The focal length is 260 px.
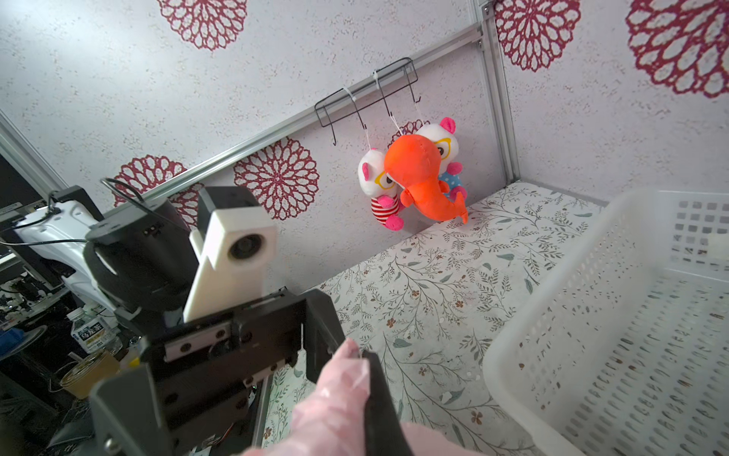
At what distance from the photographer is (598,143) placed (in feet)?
1.579

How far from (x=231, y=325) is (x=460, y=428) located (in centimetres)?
29.5

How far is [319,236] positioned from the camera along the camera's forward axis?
0.716 metres

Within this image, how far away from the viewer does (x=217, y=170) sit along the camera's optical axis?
59.2cm

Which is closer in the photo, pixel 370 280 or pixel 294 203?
pixel 370 280

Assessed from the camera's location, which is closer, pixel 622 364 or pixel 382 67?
pixel 622 364

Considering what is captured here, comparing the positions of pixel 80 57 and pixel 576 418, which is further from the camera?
pixel 80 57

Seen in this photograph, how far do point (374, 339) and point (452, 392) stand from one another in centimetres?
15.9

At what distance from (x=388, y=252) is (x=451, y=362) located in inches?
12.85

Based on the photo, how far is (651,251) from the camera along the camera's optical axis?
338 millimetres

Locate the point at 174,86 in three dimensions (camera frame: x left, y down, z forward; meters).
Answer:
(0.402, -0.275, 0.547)

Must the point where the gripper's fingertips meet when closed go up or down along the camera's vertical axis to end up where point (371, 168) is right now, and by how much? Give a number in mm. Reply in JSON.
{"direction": "up", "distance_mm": 168}

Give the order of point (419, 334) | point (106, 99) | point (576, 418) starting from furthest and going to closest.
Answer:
point (106, 99) > point (419, 334) > point (576, 418)

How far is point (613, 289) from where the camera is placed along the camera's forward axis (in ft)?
1.032

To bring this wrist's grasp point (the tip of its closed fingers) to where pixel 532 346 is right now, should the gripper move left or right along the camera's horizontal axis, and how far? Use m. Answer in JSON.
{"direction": "right", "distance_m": 0.174}

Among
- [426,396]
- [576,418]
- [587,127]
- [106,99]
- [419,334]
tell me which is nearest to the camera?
[576,418]

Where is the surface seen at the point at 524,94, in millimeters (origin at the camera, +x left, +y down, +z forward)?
(-380, -281, 593)

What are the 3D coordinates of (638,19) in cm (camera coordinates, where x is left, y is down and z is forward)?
(-39.2, -26.9, 35.9)

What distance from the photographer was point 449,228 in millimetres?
642

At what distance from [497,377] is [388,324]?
0.258 m

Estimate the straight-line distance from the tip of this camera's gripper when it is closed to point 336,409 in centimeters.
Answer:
2.9

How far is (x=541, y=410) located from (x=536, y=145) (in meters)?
0.563

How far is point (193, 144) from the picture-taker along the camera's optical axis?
23.19 inches

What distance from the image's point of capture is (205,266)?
137 mm

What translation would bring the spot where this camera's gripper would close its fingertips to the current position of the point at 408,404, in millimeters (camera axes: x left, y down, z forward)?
(-64, 179, 252)

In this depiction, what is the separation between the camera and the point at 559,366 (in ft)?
0.909

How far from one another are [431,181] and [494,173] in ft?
1.035
